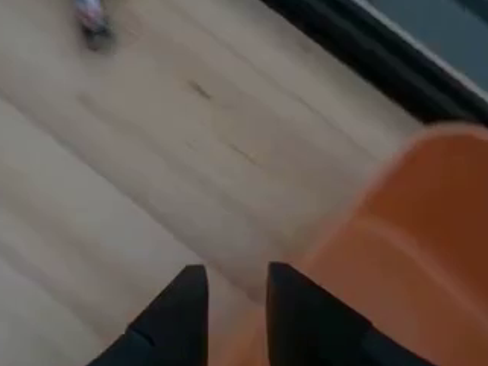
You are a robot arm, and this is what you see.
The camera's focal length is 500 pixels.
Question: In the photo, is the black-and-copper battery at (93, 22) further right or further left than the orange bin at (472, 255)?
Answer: Left

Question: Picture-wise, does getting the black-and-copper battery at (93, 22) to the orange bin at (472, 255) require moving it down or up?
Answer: Down

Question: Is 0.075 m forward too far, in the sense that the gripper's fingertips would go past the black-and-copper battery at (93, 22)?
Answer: No

